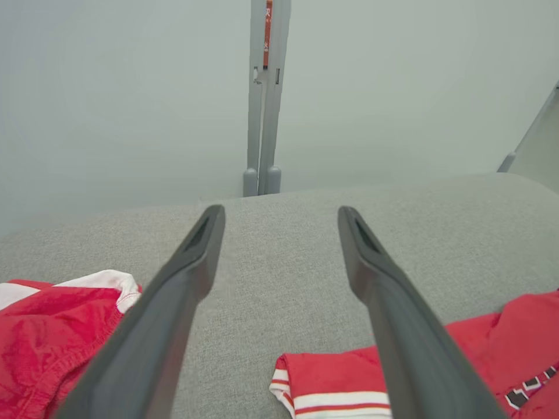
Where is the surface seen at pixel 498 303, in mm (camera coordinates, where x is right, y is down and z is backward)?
(272, 117, -353)

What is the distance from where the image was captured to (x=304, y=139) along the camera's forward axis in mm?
777

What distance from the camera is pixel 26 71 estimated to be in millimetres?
496

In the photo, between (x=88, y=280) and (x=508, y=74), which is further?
(x=508, y=74)

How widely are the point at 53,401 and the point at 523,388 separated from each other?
0.426 meters

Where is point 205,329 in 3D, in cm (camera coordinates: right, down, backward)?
(-7.6, 12.4, -29.2)

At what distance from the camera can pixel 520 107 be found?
0.934 metres

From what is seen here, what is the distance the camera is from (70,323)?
26.0cm

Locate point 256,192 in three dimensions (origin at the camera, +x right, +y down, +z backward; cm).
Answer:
(-6.7, -5.1, -82.7)

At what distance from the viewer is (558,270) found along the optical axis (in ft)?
1.363

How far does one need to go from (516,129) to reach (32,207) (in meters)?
1.518

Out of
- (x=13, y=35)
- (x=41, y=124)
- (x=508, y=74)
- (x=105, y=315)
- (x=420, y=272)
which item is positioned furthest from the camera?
(x=508, y=74)

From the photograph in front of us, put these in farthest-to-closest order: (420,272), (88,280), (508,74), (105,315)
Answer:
(508,74), (420,272), (88,280), (105,315)

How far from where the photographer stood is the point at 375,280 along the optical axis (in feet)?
0.254

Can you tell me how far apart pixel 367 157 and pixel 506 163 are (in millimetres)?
649

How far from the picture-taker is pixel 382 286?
75mm

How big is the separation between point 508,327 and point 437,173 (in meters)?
0.825

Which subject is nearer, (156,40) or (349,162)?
(156,40)

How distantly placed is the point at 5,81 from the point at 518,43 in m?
1.252

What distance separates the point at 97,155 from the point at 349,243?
28.28 inches

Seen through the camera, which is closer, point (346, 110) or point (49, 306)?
point (49, 306)

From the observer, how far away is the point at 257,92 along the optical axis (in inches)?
25.96

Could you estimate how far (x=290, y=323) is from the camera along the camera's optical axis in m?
0.306
